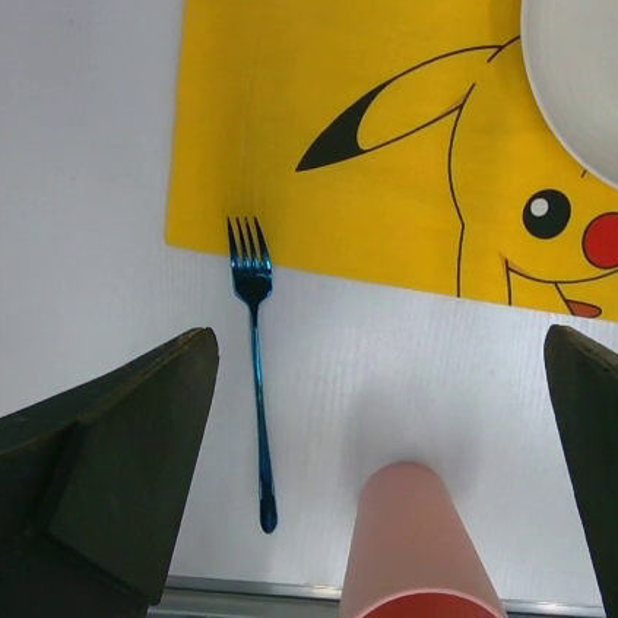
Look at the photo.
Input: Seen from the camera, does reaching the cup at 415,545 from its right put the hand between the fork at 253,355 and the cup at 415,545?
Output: No.
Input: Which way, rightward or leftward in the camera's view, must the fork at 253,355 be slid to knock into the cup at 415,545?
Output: Rightward.
